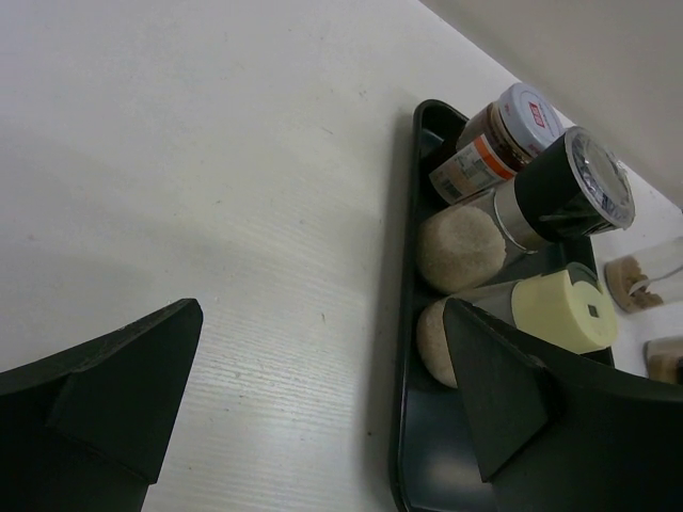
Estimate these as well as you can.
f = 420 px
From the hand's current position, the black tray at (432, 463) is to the right.
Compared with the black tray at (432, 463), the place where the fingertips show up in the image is higher.
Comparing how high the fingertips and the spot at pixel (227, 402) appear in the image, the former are higher.
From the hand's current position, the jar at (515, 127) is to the right.
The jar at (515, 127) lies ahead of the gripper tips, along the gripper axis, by 0.173 m.
